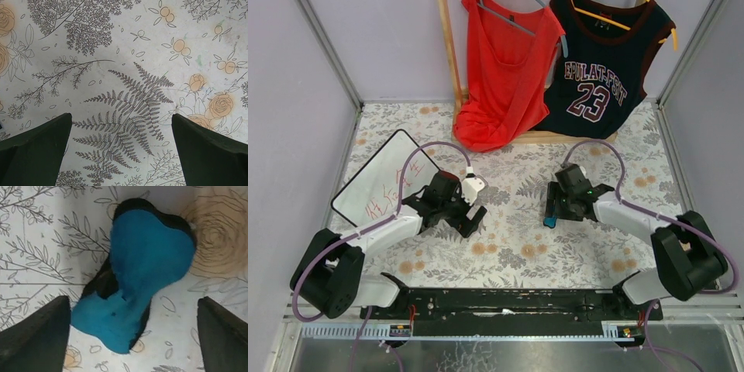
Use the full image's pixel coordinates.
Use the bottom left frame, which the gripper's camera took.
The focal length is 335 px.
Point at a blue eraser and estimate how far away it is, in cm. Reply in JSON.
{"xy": [144, 253], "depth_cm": 14.4}
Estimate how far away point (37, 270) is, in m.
0.185
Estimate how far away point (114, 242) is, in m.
0.151
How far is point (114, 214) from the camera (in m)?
0.163
